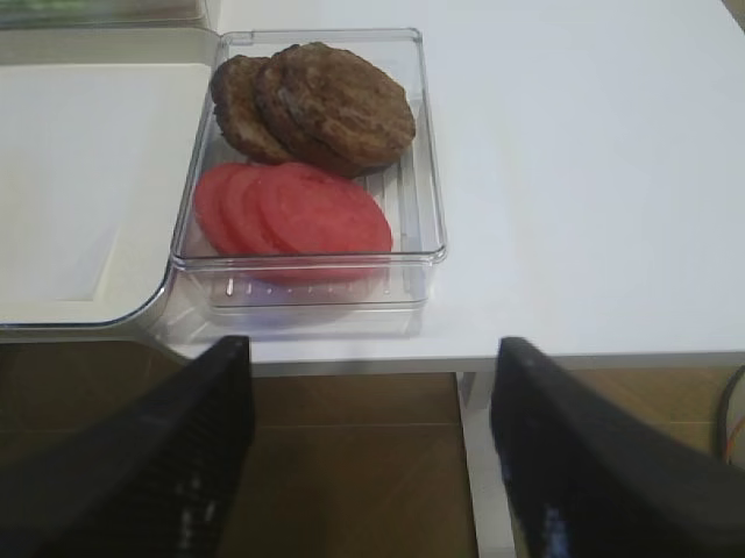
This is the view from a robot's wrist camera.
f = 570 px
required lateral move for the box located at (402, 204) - Right.
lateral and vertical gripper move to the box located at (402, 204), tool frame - Right by 18 mm; down by 29 mm.
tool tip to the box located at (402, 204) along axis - 239 mm.
